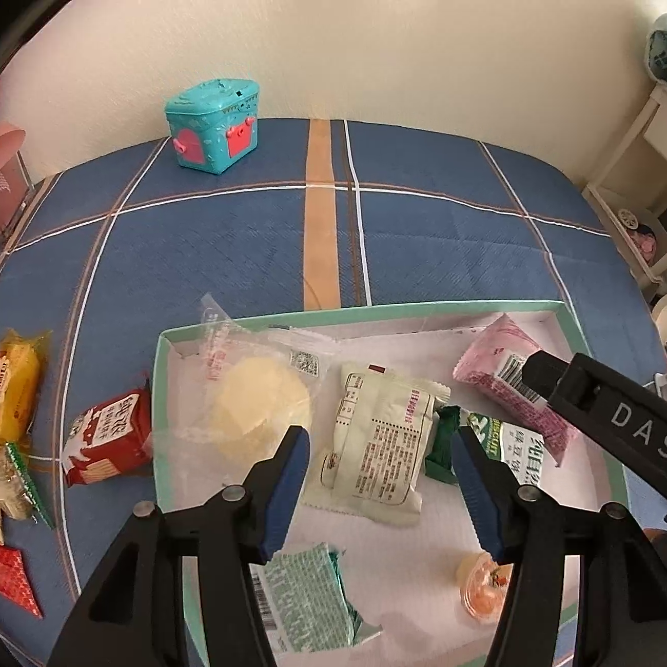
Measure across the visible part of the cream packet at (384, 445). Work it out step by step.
True size ≈ 5.0 cm
Endpoints: (333, 433), (424, 456)
Size in the image = √((424 - 333)² + (456 - 433)²) = 94 px
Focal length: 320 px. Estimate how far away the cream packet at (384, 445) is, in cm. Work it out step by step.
Distance from the camera = focal length × true size / size in the image = 320 × 5.0 / 94 = 17.0 cm
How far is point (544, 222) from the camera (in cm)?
31.9
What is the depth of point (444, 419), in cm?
17.7
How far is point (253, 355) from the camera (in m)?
0.14
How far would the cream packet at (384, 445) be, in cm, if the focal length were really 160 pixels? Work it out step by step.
Distance from the camera = focal length × true size / size in the image = 160 × 5.0 / 94 = 8.5 cm
